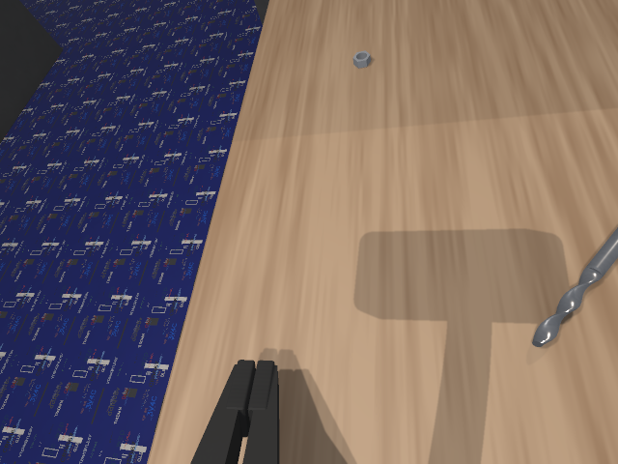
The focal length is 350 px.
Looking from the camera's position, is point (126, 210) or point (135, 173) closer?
point (126, 210)

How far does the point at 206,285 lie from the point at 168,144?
139.2 cm

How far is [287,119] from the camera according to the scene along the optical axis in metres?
0.220

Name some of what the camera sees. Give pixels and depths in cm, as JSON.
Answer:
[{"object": "nut", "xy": [361, 59], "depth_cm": 23.1}]

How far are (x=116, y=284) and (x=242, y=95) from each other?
875 millimetres

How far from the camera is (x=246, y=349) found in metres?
0.154

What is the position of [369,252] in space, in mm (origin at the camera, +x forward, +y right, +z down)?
(164, 28, 10)

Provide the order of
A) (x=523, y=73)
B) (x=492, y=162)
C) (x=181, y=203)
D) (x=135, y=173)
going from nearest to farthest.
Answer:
1. (x=492, y=162)
2. (x=523, y=73)
3. (x=181, y=203)
4. (x=135, y=173)

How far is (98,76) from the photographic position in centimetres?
178.8

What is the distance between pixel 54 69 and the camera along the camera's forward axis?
1.931m

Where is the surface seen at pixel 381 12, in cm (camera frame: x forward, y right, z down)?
(25.2, 5.2, -15.7)

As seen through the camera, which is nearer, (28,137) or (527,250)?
(527,250)

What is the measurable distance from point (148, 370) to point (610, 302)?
3.481 feet

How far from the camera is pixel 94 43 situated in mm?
1979

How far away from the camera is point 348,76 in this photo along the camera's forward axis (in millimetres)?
227

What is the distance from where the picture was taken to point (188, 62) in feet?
5.488

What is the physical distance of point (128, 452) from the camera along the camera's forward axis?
873 mm

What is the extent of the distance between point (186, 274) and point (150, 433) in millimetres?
429
